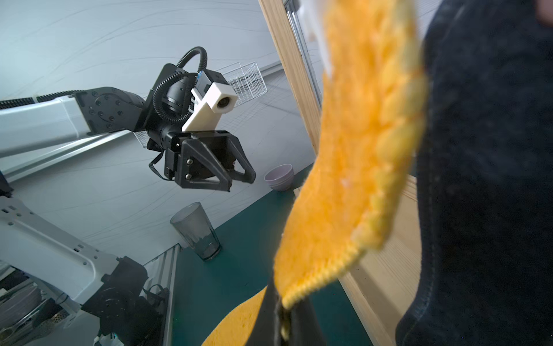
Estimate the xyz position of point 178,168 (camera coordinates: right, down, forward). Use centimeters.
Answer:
(-14.7, 0.0, 27.3)

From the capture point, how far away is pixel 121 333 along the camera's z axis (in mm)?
353

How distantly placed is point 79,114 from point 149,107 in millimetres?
91

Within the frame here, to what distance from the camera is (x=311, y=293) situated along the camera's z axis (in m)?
0.34

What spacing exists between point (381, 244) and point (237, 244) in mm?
541

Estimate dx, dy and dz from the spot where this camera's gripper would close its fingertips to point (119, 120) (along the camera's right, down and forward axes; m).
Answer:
(-0.249, -0.120, 0.200)

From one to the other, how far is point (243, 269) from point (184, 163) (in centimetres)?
29.3

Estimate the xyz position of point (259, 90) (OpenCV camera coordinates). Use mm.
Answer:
(-85, -273, 727)

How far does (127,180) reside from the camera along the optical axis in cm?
60.0

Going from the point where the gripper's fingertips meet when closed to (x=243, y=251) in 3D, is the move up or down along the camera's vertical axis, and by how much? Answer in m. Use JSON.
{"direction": "down", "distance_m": 0.150}

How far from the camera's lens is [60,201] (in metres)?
0.54

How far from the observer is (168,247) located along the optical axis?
2.231ft

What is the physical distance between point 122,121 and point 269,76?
0.56 meters

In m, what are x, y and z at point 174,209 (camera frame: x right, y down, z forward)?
(-0.375, 0.129, 0.671)

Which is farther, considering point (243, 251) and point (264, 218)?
point (264, 218)

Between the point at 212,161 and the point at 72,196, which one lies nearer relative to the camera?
the point at 212,161

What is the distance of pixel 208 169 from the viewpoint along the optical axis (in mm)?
267

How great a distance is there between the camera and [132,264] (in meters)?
0.38

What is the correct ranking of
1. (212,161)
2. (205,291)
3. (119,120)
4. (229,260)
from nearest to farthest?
(212,161)
(119,120)
(205,291)
(229,260)

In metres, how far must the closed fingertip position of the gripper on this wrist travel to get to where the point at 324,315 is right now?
0.27

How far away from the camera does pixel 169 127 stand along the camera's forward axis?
1.002 feet

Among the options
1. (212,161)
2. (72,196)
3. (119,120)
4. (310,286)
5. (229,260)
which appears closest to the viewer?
(310,286)

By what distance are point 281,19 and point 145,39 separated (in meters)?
0.43

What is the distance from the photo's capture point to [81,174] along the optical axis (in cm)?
55.1

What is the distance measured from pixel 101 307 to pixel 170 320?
126mm

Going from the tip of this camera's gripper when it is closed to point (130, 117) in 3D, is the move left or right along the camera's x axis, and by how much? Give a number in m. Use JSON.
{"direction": "left", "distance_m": 0.234}

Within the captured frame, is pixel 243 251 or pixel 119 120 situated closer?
pixel 119 120
